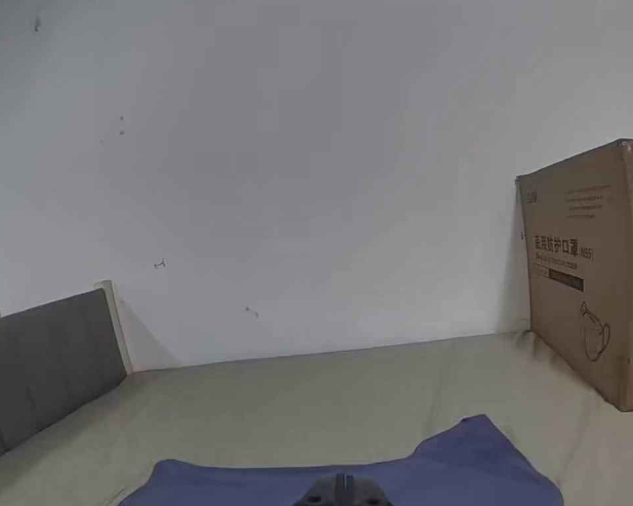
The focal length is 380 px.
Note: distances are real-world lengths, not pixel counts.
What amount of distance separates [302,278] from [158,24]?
118.2 centimetres

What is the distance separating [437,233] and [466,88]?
491 mm

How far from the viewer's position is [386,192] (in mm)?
1168

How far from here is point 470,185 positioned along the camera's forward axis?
3.659 feet

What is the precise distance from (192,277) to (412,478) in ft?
3.468

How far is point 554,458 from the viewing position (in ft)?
1.416

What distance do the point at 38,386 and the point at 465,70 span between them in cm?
166.8

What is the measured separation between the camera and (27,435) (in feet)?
2.629

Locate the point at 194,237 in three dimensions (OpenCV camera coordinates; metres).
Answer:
(-0.432, -0.065, 1.299)

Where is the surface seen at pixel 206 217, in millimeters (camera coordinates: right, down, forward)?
(-381, -131, 1284)

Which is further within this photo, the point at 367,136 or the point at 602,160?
the point at 367,136

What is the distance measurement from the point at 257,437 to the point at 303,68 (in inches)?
44.02

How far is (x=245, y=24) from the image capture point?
121.7 cm

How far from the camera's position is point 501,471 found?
1.400ft

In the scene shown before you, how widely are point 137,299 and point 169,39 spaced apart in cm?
102.4

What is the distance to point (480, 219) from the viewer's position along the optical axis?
111.6 centimetres

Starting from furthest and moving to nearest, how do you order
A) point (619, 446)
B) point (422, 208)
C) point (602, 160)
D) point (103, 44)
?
point (103, 44), point (422, 208), point (602, 160), point (619, 446)

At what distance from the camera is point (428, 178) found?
3.745 feet

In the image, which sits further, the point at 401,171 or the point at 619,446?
the point at 401,171

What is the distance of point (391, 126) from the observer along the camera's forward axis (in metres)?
1.152

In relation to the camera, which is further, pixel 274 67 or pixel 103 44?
pixel 103 44

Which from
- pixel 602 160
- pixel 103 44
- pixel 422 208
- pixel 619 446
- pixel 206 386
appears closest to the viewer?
pixel 619 446

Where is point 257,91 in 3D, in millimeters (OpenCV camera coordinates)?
(-203, -559, 1224)
